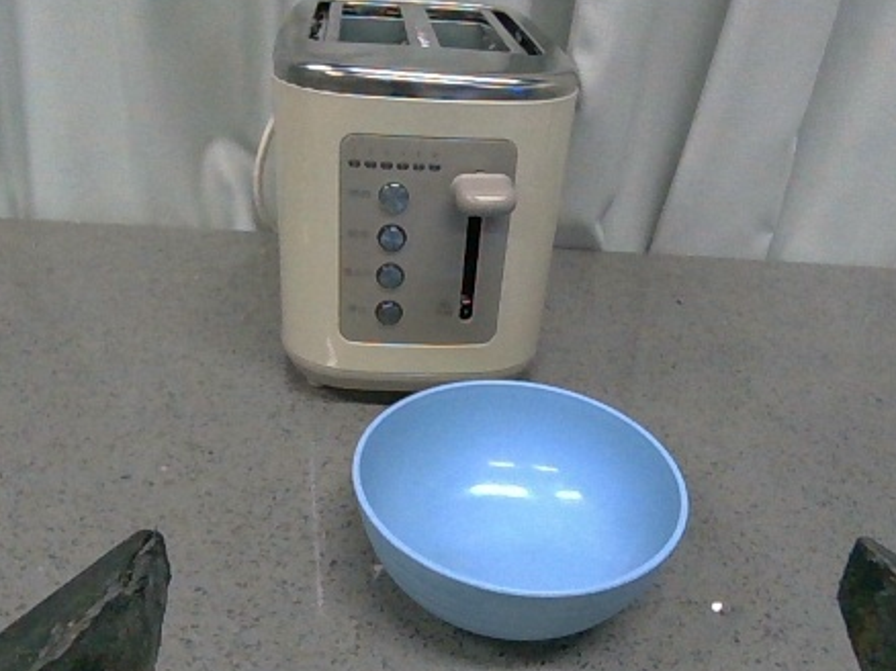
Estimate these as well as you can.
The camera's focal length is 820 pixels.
Lateral offset direction of the cream toaster at pixel x=420, y=111 relative to the TCP: left or right? Answer: left
Distance between end-effector fingertips and the blue bowl at pixel x=520, y=506, in millimetres? Leave out the unit. Answer: 298
Please estimate how far the cream toaster at pixel x=420, y=111 lies ahead of the gripper tips along its pointing axis. (in millimetres) Leave out the unit. Answer: 325
